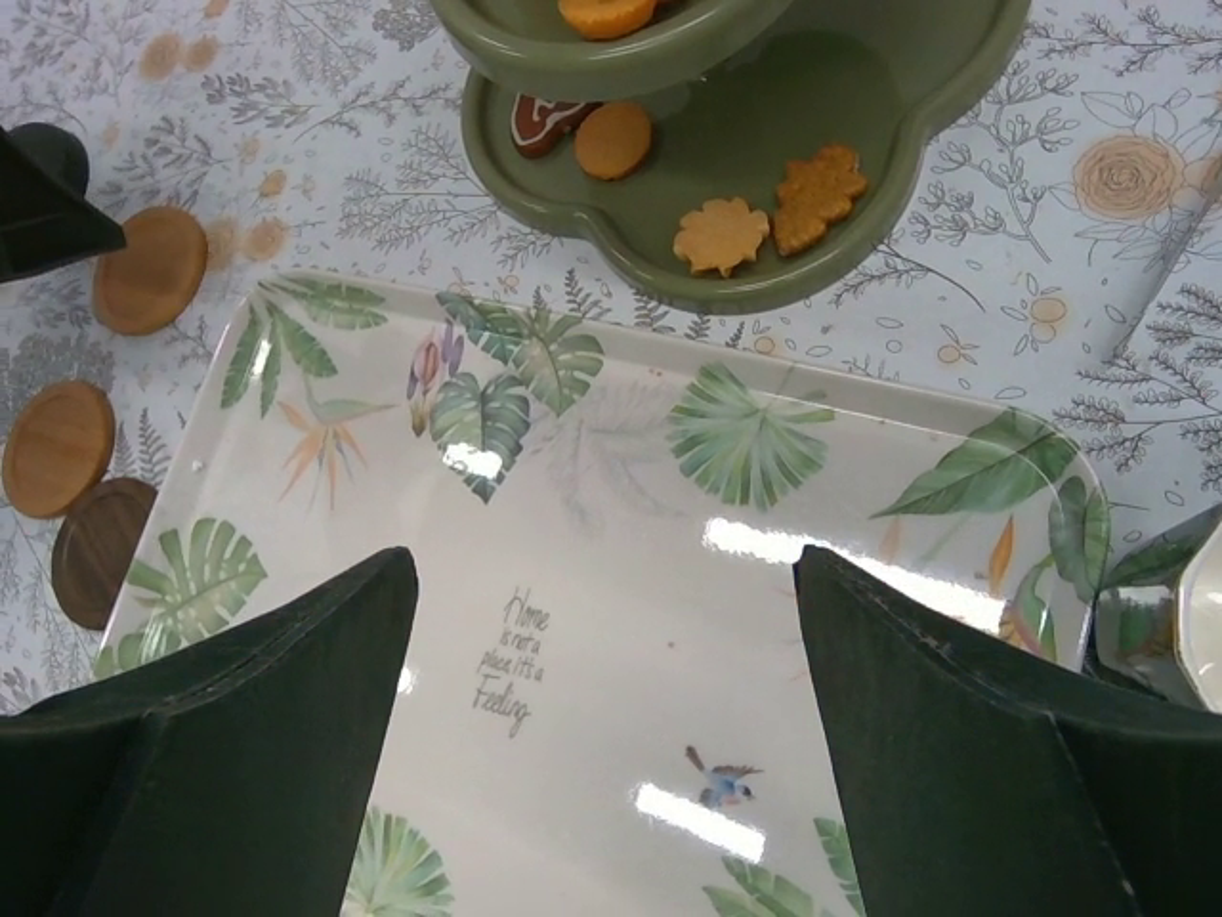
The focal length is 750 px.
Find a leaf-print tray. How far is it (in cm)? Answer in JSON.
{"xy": [604, 495], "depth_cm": 34.5}
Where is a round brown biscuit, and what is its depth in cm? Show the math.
Location: (613, 142)
Edges: (584, 170), (645, 109)
Span in pixels = √((645 - 584)² + (170 - 109)²) = 86 px
Actual span ≈ 4.3 cm
Depth = focal length × actual span / span in pixels = 750 × 4.3 / 86 = 37.5 cm
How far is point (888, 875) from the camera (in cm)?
10.1
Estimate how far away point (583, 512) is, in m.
0.346
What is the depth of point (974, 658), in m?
0.088
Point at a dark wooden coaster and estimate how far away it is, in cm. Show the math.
Location: (100, 533)
Edges: (68, 616), (121, 477)
Span in pixels = √((121 - 68)² + (616 - 477)²) = 149 px
Actual span ≈ 8.6 cm
Depth = focal length × actual span / span in pixels = 750 × 8.6 / 149 = 43.3 cm
